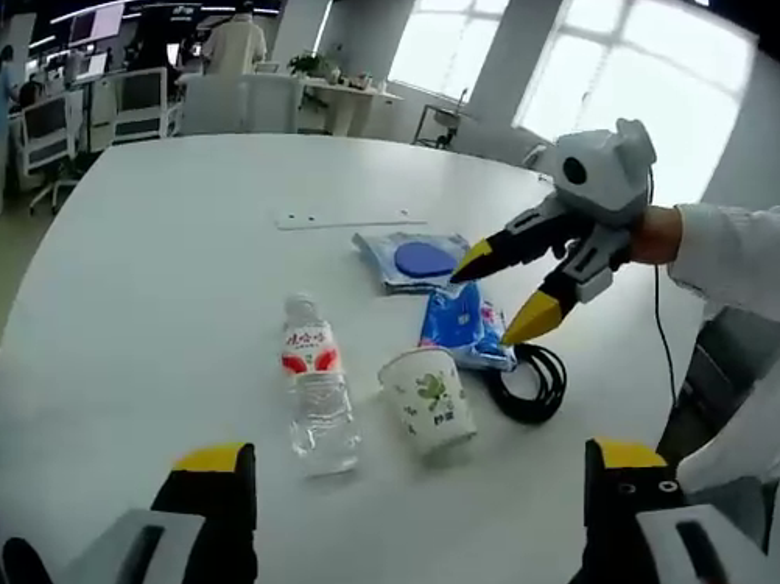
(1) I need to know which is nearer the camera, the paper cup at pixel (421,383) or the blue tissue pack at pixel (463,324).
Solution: The paper cup.
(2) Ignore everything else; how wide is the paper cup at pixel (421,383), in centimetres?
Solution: Around 5.9cm.
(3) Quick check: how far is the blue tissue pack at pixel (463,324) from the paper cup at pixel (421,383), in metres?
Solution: Around 0.155m.
